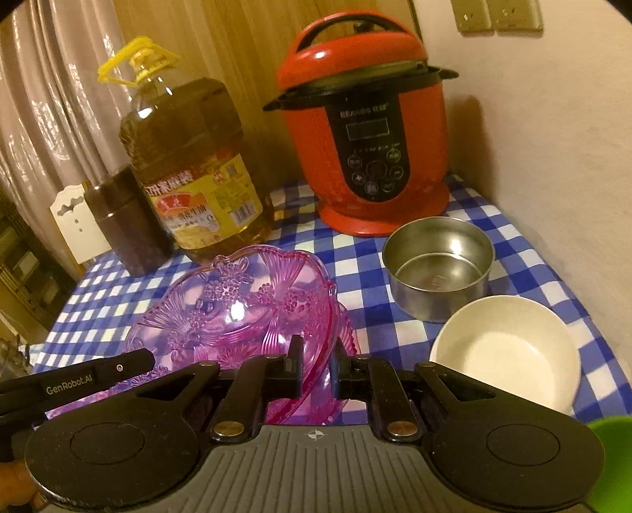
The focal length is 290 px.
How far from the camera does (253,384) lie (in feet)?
0.253

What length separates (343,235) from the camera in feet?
1.340

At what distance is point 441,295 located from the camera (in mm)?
235

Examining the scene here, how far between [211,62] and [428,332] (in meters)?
0.522

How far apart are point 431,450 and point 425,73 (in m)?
0.349

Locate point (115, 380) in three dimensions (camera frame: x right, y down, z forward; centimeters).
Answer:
(-13.3, 7.2, 15.3)

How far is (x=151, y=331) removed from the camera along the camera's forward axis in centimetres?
20.6

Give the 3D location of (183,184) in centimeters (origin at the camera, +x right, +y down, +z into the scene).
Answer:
(-17.0, -11.3, 34.2)

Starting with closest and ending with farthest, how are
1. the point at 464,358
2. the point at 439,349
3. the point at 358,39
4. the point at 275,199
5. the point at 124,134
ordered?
the point at 439,349 → the point at 464,358 → the point at 358,39 → the point at 124,134 → the point at 275,199

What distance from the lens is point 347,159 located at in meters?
0.310

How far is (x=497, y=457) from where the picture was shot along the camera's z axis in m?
0.042

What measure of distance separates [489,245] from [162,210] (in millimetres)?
411

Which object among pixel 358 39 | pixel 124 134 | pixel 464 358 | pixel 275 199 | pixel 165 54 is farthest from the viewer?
pixel 275 199

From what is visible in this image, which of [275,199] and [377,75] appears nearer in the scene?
[377,75]

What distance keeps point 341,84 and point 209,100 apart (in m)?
0.176

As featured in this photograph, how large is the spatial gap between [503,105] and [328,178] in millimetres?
249

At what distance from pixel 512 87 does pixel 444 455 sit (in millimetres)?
372

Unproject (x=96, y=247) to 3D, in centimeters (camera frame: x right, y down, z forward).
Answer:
(-112.7, -12.7, 120.9)

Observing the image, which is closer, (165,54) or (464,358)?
(464,358)

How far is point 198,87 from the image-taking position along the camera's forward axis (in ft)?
1.002

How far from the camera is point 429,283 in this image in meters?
0.302

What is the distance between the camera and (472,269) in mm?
292

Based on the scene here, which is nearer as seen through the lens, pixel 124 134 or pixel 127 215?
pixel 124 134
